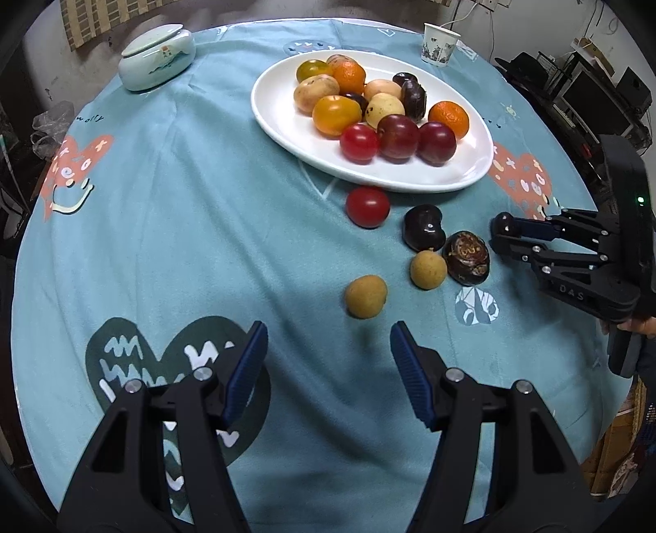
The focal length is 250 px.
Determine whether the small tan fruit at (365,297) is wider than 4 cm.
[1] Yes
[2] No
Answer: [2] No
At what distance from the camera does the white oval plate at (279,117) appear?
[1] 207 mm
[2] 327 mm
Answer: [1] 207 mm
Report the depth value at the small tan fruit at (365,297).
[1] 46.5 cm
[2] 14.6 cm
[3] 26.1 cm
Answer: [2] 14.6 cm
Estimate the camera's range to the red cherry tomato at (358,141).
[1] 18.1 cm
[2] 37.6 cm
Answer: [1] 18.1 cm
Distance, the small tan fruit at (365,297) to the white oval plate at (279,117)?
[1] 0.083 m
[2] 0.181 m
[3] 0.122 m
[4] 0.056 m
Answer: [2] 0.181 m
